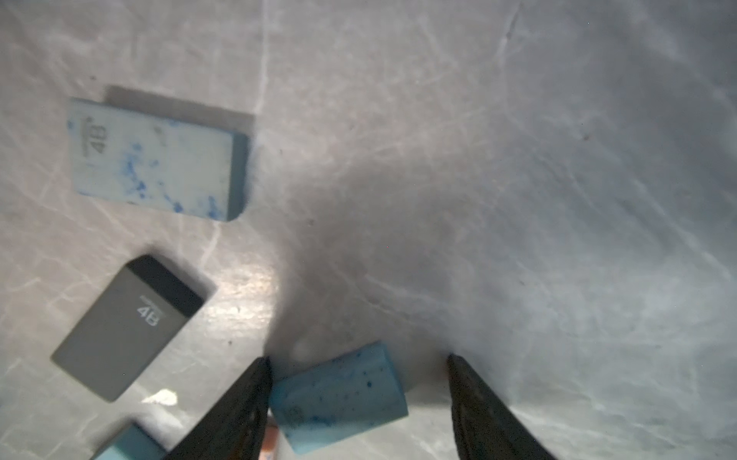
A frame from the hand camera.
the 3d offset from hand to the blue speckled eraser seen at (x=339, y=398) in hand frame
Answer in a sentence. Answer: 0.8 centimetres to the left, 0.3 centimetres down and 0.7 centimetres back to get there.
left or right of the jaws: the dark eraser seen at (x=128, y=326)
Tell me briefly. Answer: From what I can see, left.
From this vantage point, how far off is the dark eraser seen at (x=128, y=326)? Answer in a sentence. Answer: The depth is 8.3 centimetres.
